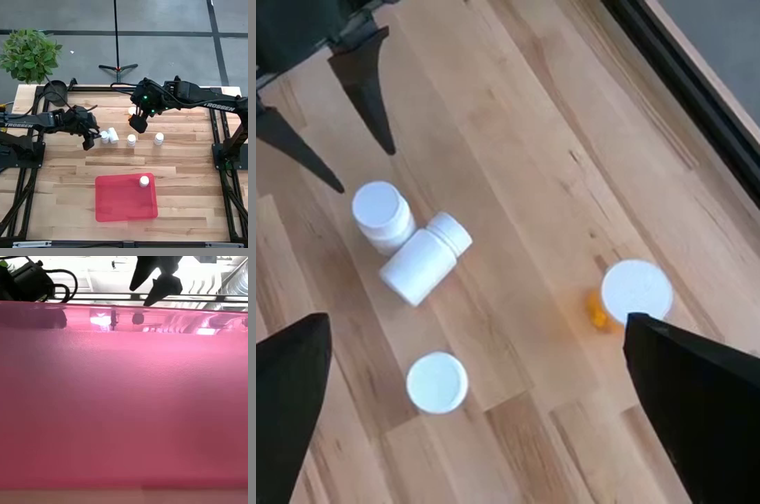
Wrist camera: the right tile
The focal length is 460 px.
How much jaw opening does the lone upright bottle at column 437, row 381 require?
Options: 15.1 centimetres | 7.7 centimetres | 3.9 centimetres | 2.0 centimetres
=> 3.9 centimetres
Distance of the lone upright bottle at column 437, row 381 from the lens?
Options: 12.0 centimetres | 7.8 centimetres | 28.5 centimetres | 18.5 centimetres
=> 28.5 centimetres
